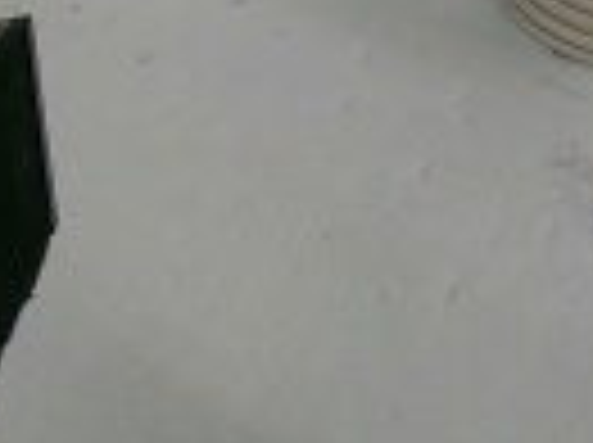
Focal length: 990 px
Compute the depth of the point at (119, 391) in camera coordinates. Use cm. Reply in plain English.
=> 18.4 cm or so.
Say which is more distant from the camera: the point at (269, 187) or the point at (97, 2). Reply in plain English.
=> The point at (97, 2), by depth.
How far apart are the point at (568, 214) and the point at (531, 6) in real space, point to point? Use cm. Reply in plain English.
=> About 6.4 cm, straight-line.
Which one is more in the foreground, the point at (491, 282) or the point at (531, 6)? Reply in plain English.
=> The point at (491, 282).
